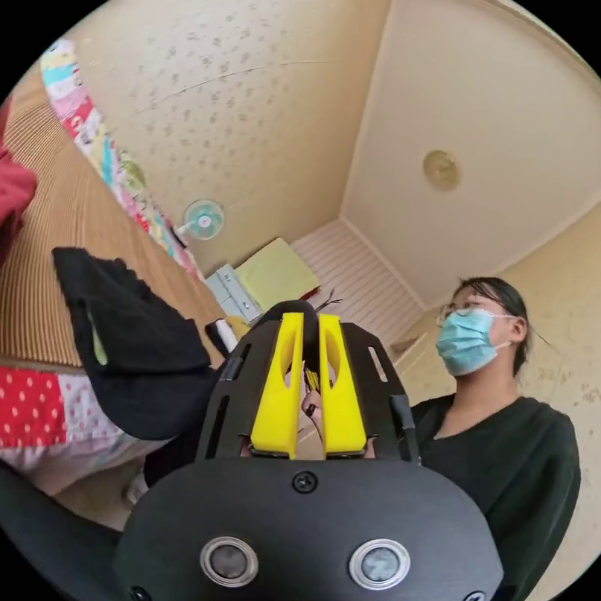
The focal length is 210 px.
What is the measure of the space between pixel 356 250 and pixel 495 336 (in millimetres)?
3897

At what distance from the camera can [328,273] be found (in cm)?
395.1

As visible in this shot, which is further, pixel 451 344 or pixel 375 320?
pixel 375 320

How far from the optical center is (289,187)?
9.740 feet

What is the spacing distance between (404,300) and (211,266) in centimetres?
356.4

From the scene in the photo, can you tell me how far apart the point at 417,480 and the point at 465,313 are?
23.46 inches

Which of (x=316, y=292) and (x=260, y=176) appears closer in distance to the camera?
(x=260, y=176)

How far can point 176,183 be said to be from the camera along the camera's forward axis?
1.877 metres

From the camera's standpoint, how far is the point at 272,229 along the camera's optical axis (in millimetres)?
3564

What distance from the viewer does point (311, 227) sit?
4209 mm

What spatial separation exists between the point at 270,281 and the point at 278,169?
5.900ft

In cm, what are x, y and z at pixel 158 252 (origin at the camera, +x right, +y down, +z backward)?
(-96.0, -33.9, -122.8)

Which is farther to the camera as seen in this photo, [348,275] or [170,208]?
[348,275]

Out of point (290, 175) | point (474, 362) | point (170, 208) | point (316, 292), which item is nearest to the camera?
point (474, 362)

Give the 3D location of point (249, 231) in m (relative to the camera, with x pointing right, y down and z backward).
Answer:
(-0.835, -1.108, -3.273)

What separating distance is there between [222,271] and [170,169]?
191.5 cm

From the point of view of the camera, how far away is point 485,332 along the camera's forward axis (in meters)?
0.405

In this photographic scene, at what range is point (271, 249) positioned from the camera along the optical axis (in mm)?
3766

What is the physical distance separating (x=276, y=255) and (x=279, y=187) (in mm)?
1220

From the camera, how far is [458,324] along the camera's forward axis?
46.8 cm

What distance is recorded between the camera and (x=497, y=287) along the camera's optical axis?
0.439 meters

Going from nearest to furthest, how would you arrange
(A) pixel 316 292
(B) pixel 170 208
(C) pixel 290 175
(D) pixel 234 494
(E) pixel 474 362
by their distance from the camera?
(D) pixel 234 494 < (E) pixel 474 362 < (B) pixel 170 208 < (C) pixel 290 175 < (A) pixel 316 292

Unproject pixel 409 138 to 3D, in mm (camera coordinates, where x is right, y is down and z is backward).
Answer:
(1329, -2090, -1993)
